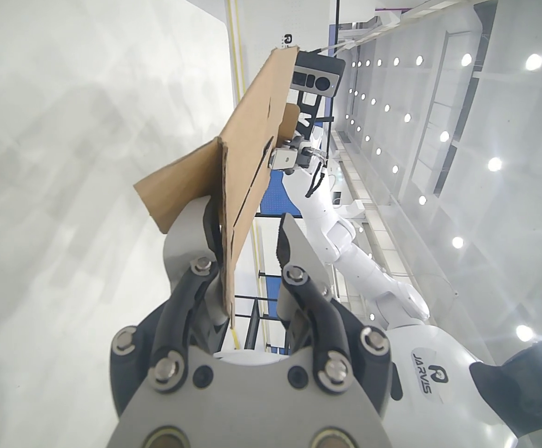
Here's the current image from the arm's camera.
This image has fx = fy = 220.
Looking at the spot at (69, 228) and the spot at (39, 103), the camera sits closer to the spot at (39, 103).
The camera sees the spot at (451, 233) at a depth of 14 ft.
Of the spot at (227, 10) and the cardboard near (242, 157), the camera is closer to the cardboard near (242, 157).
From the viewpoint of this photo, the spot at (465, 166) is 13 ft away.
As for the spot at (406, 180) and the spot at (423, 390), the farther away is the spot at (406, 180).
From the spot at (451, 233) to the spot at (69, 228) it is 17 ft.
